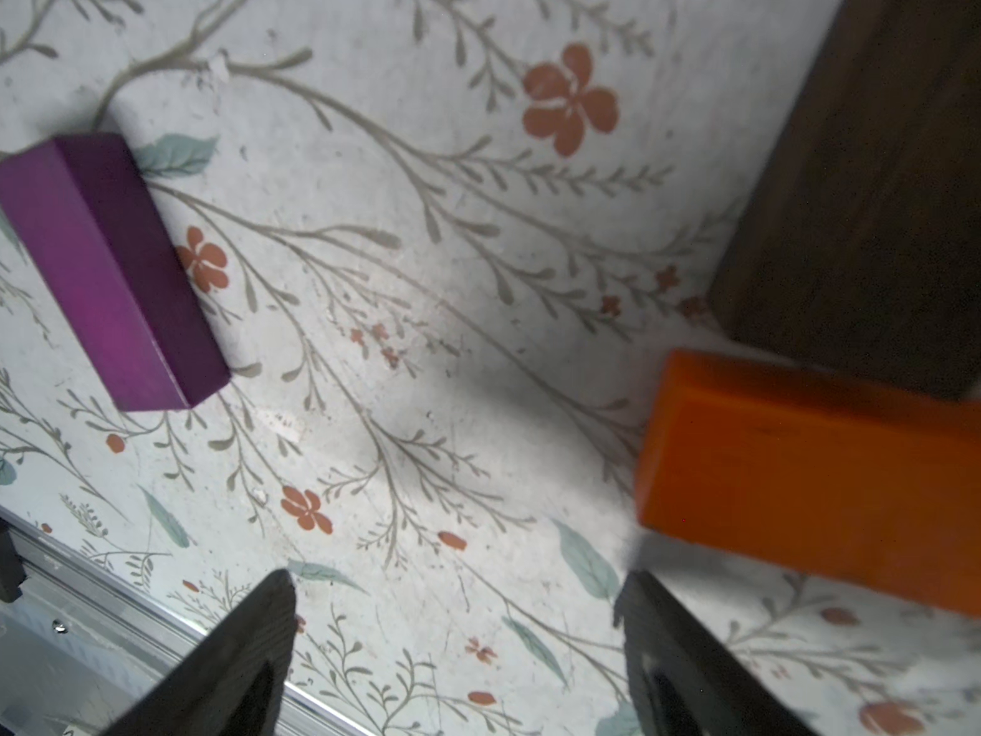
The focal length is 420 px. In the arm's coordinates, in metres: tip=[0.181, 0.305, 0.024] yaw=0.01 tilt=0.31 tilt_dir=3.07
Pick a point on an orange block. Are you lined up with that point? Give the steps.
Orange block: at (912, 495)
Going straight down, the gripper lands at: (488, 530)
Error right in the picture: about 0.067 m
Error up in the picture: about 0.043 m
Picture right, in the arm's axes = (cos(yaw), sin(yaw)) = (cos(0.01), sin(0.01)) = (1.000, 0.010)
Picture up, in the arm's axes = (-sin(yaw), cos(yaw)) = (-0.010, 1.000)
Move = error right * picture right + error up * picture up = 0.067 * (1.000, 0.010) + 0.043 * (-0.010, 1.000) = (0.067, 0.044) m
Target = tip + move = (0.181, 0.305) + (0.067, 0.044) = (0.248, 0.349) m
Length of the move = sqrt(0.067^2 + 0.044^2) = 0.080 m
Lined up (within 0.02 m)? 0.080 >= 0.02, so no
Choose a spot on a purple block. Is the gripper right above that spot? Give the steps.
Purple block: at (72, 194)
Going straight down, the gripper lands at: (488, 530)
Error right in the picture: about -0.086 m
Error up in the picture: about 0.078 m
Picture right, in the arm's axes = (cos(yaw), sin(yaw)) = (cos(0.01), sin(0.01)) = (1.000, 0.010)
Picture up, in the arm's axes = (-sin(yaw), cos(yaw)) = (-0.010, 1.000)
Move = error right * picture right + error up * picture up = -0.086 * (1.000, 0.010) + 0.078 * (-0.010, 1.000) = (-0.087, 0.077) m
Target = tip + move = (0.181, 0.305) + (-0.087, 0.077) = (0.094, 0.382) m
Length of the move = sqrt((-0.087)^2 + 0.077^2) = 0.116 m
Lined up (within 0.02 m)? 0.116 >= 0.02, so no
